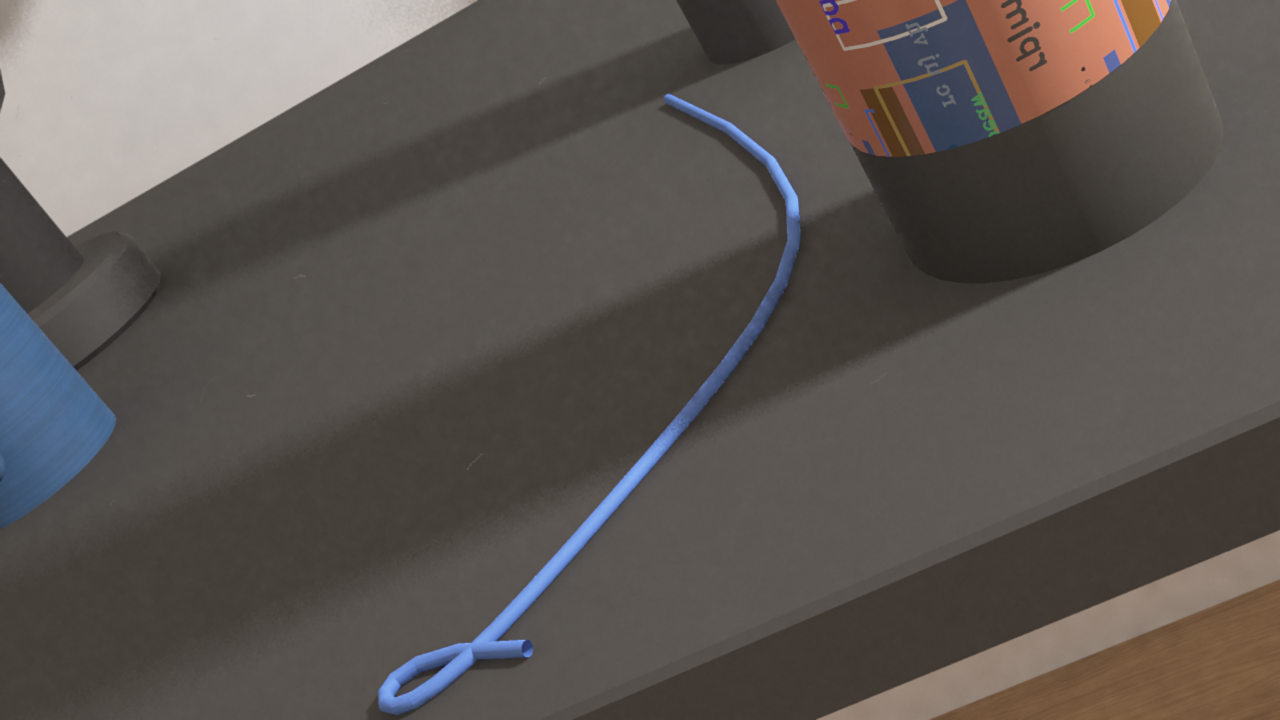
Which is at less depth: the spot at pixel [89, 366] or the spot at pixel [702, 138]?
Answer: spot at pixel [702, 138]
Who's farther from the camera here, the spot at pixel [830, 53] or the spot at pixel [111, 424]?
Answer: spot at pixel [111, 424]
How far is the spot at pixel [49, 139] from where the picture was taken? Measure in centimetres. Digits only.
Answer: 111.0
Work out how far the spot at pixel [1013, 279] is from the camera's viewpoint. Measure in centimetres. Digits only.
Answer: 36.0
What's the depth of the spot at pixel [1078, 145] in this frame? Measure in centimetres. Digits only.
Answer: 33.7
